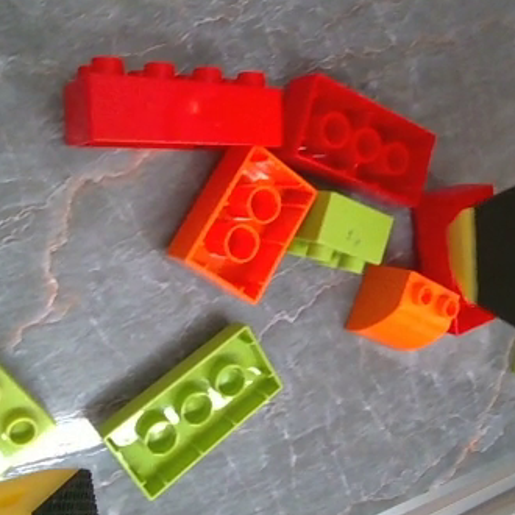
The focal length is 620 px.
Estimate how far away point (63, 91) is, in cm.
19.5
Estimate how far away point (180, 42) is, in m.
0.214
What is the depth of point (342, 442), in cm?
27.8
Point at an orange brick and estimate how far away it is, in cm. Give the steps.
Position in the image: (401, 309)
Edge pixels: (359, 293), (448, 326)
Size in the image = √((448 - 359)² + (326 - 293)²) = 95 px
Physical size ≈ 4.0 cm
Distance from the camera = focal length · physical size / size in the image = 620 · 4.0 / 95 = 26.1 cm
